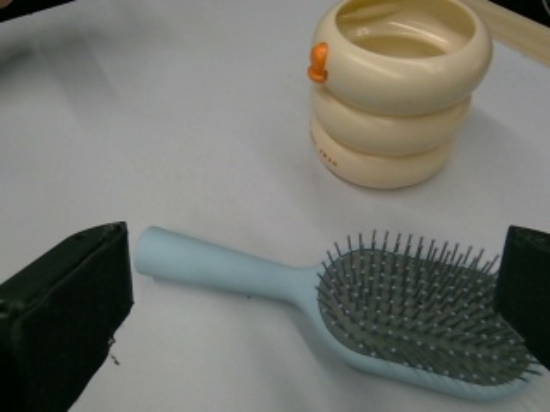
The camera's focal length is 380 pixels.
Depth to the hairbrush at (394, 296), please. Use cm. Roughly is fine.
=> 19 centimetres.
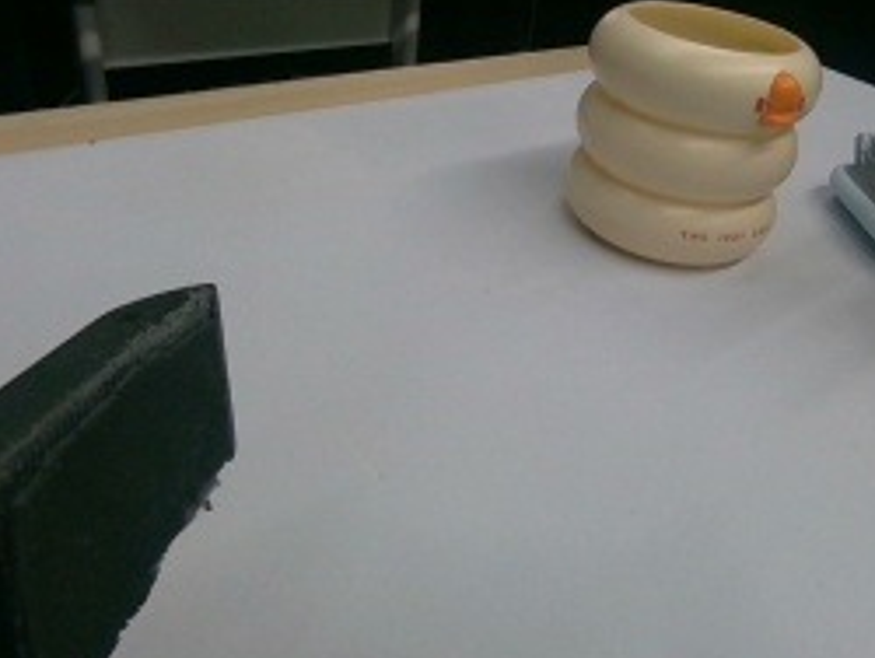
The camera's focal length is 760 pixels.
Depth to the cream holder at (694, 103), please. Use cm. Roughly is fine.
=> 30 centimetres.
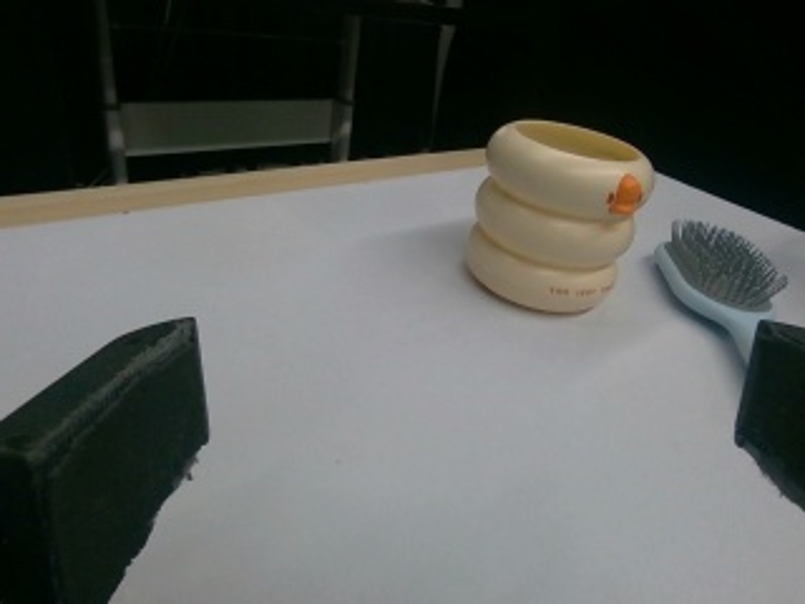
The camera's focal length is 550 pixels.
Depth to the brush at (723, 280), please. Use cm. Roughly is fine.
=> 37 centimetres.
